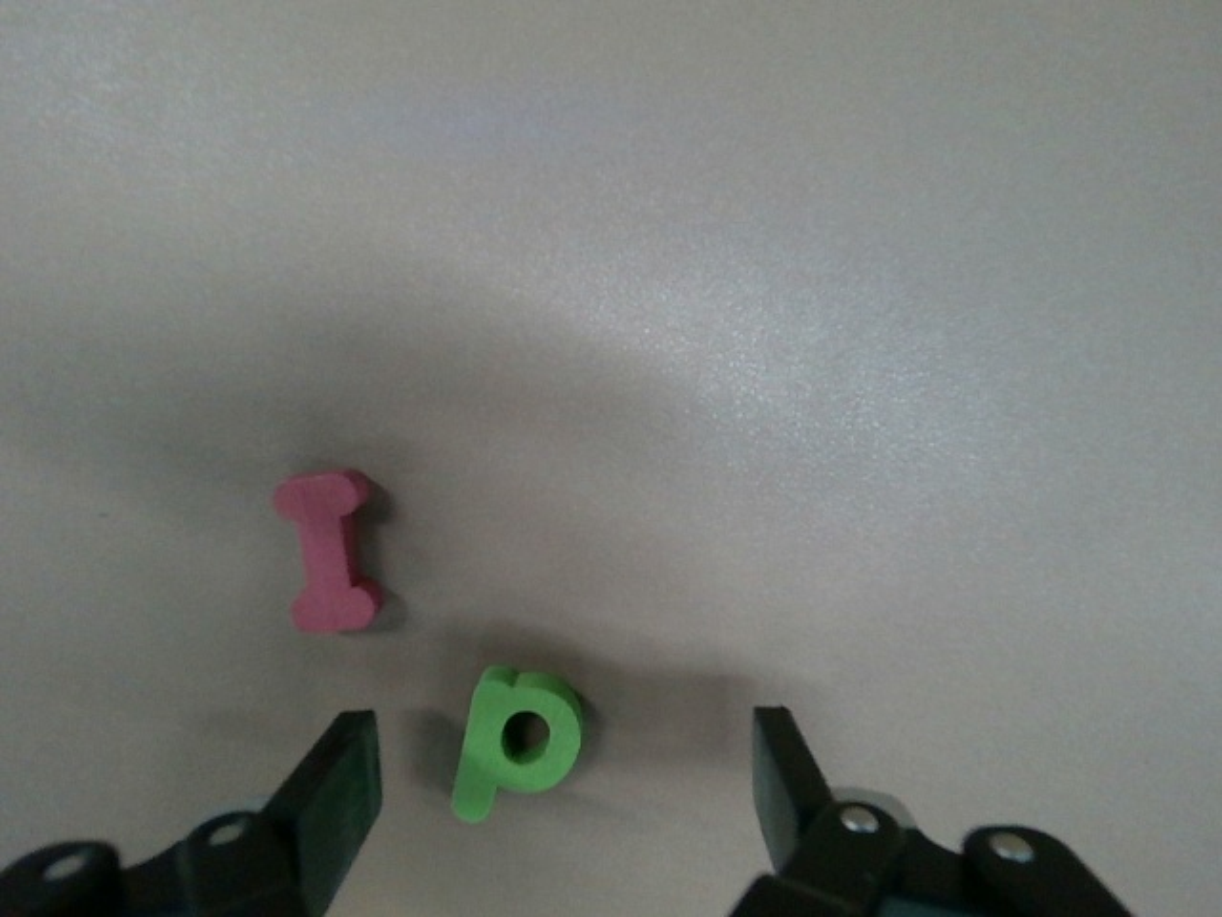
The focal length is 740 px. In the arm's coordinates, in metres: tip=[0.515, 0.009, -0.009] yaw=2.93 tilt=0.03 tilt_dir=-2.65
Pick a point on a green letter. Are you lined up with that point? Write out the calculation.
Green letter: at (510, 738)
Where the gripper would land: (566, 730)
Error right in the picture: about -0.012 m
Error up in the picture: about -0.001 m
Picture right, in the arm's axes = (cos(yaw), sin(yaw)) = (cos(2.93), sin(2.93)) = (-0.978, 0.210)
Picture up, in the arm's axes = (-sin(yaw), cos(yaw)) = (-0.210, -0.978)
Move = error right * picture right + error up * picture up = -0.012 * (-0.978, 0.210) + (-0.001) * (-0.210, -0.978) = (0.012, -0.002) m
Goal = tip + move = (0.515, 0.009) + (0.012, -0.002) = (0.527, 0.007) m
Distance to move = sqrt(0.012^2 + (-0.002)^2) = 0.012 m
Lined up (within 0.02 m)? 0.012 < 0.02, so yes
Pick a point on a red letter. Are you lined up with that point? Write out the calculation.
Red letter: at (331, 551)
Where the gripper would land: (566, 730)
Error right in the picture: about -0.045 m
Error up in the picture: about 0.043 m
Picture right, in the arm's axes = (cos(yaw), sin(yaw)) = (cos(2.93), sin(2.93)) = (-0.978, 0.210)
Picture up, in the arm's axes = (-sin(yaw), cos(yaw)) = (-0.210, -0.978)
Move = error right * picture right + error up * picture up = -0.045 * (-0.978, 0.210) + 0.043 * (-0.210, -0.978) = (0.035, -0.052) m
Goal = tip + move = (0.515, 0.009) + (0.035, -0.052) = (0.550, -0.043) m
Distance to move = sqrt(0.035^2 + (-0.052)^2) = 0.063 m
Lined up (within 0.02 m)? 0.063 >= 0.02, so no
